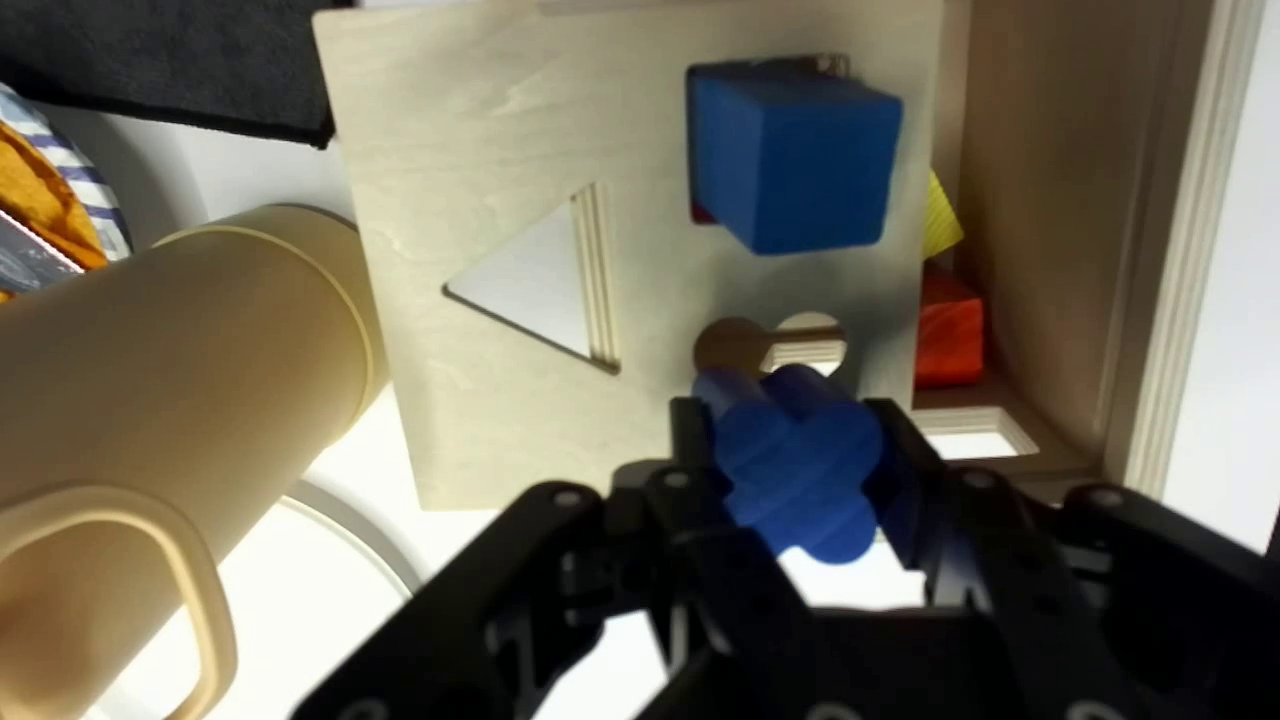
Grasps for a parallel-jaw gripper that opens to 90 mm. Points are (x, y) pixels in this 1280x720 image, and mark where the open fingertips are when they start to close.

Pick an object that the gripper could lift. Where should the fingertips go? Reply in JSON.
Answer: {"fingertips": [[644, 149], [927, 155]]}

